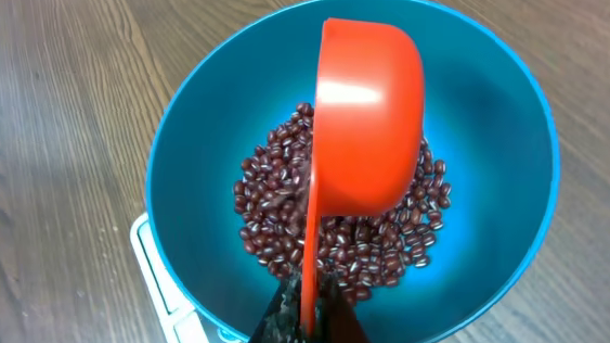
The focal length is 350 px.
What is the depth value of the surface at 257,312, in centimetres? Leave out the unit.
14.6
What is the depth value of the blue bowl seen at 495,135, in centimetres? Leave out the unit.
16.3
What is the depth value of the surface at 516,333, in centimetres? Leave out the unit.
18.8
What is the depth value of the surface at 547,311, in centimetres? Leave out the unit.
18.9
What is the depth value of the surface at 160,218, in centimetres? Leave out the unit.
14.9
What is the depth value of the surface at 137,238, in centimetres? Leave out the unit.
24.6
